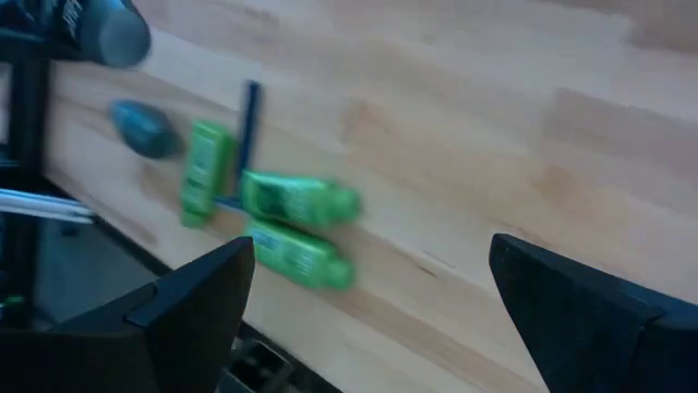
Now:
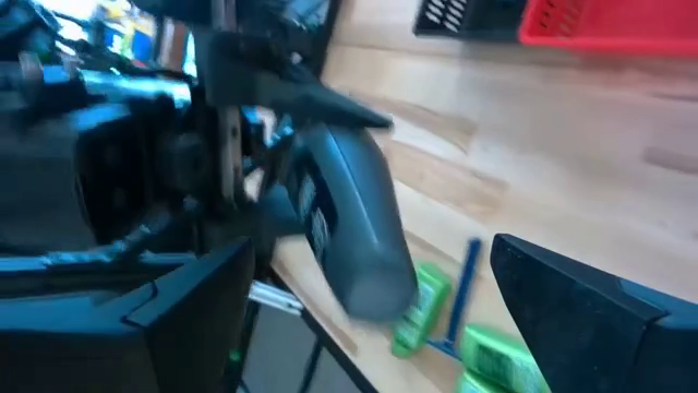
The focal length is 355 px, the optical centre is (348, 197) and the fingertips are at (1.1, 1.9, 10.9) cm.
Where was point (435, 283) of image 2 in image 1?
[215, 135]
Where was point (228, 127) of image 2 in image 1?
out of view
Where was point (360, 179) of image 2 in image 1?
out of view
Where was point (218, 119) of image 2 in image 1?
out of view
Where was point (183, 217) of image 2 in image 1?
out of view
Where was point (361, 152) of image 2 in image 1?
out of view
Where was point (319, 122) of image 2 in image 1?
out of view
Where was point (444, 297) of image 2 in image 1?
[227, 151]
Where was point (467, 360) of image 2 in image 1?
[249, 204]
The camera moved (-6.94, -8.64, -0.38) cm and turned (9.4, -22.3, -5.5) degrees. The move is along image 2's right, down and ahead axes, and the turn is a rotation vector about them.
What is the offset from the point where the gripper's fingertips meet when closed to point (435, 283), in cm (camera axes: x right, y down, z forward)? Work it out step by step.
Same point in image 1: (215, 135)
Lens distortion: small
Without the rotation = (215, 135) rotated by (-9.4, 22.3, 5.5) degrees = (363, 191)
Disparity in y = 191 - 283 = -92 px
Pixels from centre = 191 - 197 = -6 px
Depth = (focal length × move down - pixels from centre × move ahead) / disparity = (355 × (-8.64) - (-6) × (-0.38)) / (-92) = (-3067.2 - 2.28) / (-92) = -3069.48 / (-92) = 33.4 cm
Right of the camera = (x - centre x) × depth / focal length = (435 - 348) × 33.4 / 355 = 8.2 cm
Down from the camera = (y - centre y) × depth / focal length = (283 - 197) × 33.4 / 355 = 8.1 cm
From the fingertips = (right, down, depth) - fingertips = (8.2, 8.1, 33.4) - (1.1, 1.9, 10.9) = (7.1, 6.2, 22.5) cm
Between the fingers? no
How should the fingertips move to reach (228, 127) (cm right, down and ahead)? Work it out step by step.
Same point in image 1: out of view, so can't triangulate
Depth by eye ≈ 17.2 cm
Right of the camera = (x - centre x) × depth / focal length = (228 - 348) × 17.2 / 355 = -5.8 cm
Down from the camera = (y - centre y) × depth / focal length = (127 - 197) × 17.2 / 355 = -3.4 cm
From the fingertips = (right, down, depth) - fingertips = (-5.8, -3.4, 17.2) - (1.1, 1.9, 10.9) = (-6.9, -5.3, 6.3) cm
Between the fingers? no
